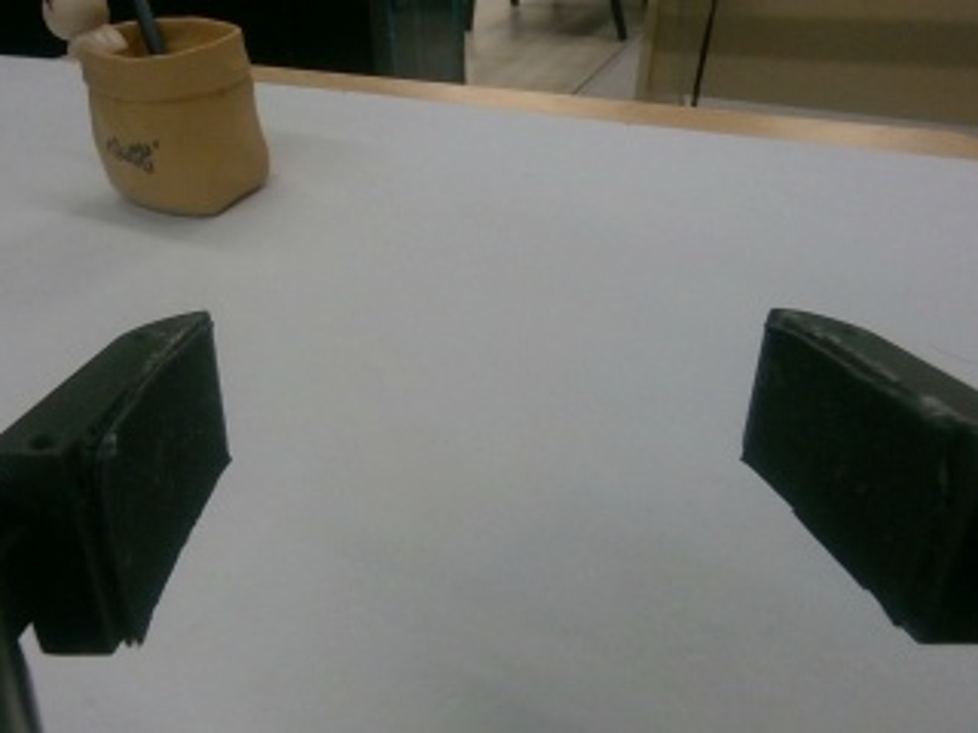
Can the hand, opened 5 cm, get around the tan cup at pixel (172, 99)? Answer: No
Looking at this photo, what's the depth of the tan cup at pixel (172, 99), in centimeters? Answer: 29.5 cm
